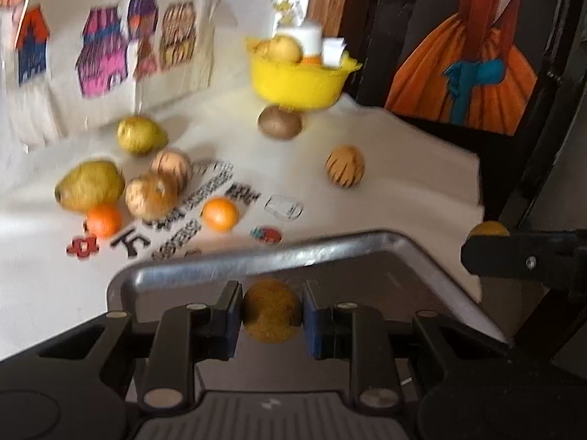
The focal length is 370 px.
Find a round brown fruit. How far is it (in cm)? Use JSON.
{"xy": [271, 316], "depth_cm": 13.4}
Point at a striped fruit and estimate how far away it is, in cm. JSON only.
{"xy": [345, 166], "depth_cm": 44.4}
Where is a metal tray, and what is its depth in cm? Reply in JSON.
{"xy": [268, 254], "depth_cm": 32.6}
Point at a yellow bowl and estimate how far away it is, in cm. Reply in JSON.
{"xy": [297, 83], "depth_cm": 59.0}
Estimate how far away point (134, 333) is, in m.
0.094
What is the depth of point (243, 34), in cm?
64.7
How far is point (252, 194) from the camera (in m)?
0.423
